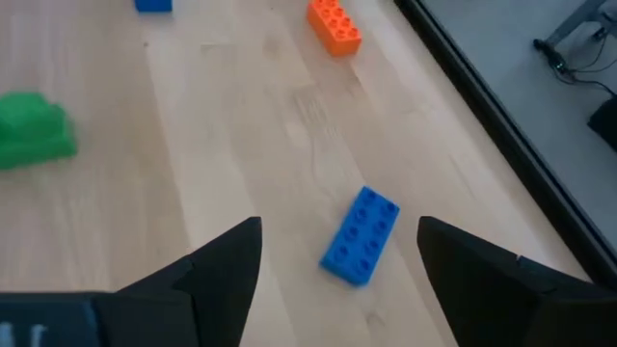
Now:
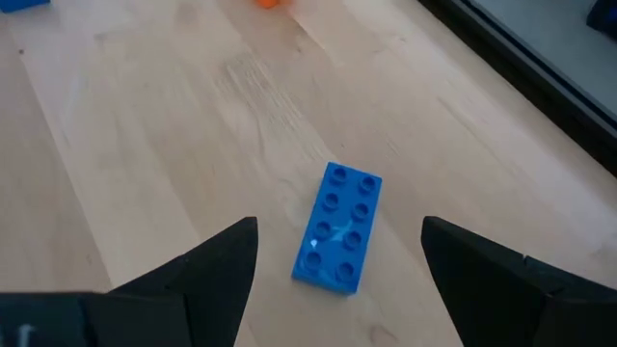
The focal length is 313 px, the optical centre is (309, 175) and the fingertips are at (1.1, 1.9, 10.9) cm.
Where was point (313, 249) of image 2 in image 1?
[343, 244]
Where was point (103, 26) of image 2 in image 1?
[208, 39]
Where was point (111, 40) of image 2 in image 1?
[213, 53]
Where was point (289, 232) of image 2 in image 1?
[323, 230]
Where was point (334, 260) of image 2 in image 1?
[356, 256]
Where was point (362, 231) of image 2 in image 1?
[379, 241]
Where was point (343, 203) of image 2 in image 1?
[369, 218]
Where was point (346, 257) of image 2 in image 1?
[365, 256]
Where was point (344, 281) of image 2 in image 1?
[361, 273]
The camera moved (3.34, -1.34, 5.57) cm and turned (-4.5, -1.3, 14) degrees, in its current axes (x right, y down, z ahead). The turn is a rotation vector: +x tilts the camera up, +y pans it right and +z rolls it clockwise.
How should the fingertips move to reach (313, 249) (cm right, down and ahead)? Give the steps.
Same point in image 1: (343, 244)
Lens distortion: small
With the camera's turn undone = (343, 244) rotated by (4.5, 1.3, -14) degrees = (362, 208)
Disparity in x = 362 − 313 = 49 px
Pixels from centre = 362 − 309 = 53 px
Depth = (focal length × move right − pixels from centre × move ahead) ÷ disparity = (313 × 3.34 − 53 × 5.57) ÷ 49 = (1045.42 − 295.21) ÷ 49 = 750.21 ÷ 49 = 15.3 cm
Right of the camera = (x − centre x) × depth ÷ focal length = (313 − 309) × 15.3 ÷ 313 = 0.2 cm
Down from the camera = (y − centre y) × depth ÷ focal length = (249 − 175) × 15.3 ÷ 313 = 3.6 cm
From the fingertips = (right, down, depth) − fingertips = (0.2, 3.6, 15.3) − (1.1, 1.9, 10.9) = (-0.9, 1.7, 4.4) cm
If I closed now, would that point be between the fingertips? no
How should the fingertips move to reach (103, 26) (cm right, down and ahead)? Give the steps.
Same point in image 1: (208, 39)
Lens distortion: small
With the camera's turn undone = (208, 39) rotated by (4.5, 1.3, -14) degrees = (179, 39)
Disparity in x = 179 − 103 = 76 px
Pixels from centre = 179 − 309 = -130 px
Depth = (focal length × move right − pixels from centre × move ahead) ÷ disparity = (313 × 3.34 − (-130) × 5.57) ÷ 76 = (1045.42 − (-724.1)) ÷ 76 = 1769.52 ÷ 76 = 23.3 cm
Right of the camera ≈ -15.6 cm
Down from the camera ≈ -11.3 cm
From the fingertips = (right, down, depth) − fingertips = (-15.6, -11.3, 23.3) − (1.1, 1.9, 10.9) = (-16.7, -13.2, 12.4) cm
If I closed now, would that point be between the fingertips? no
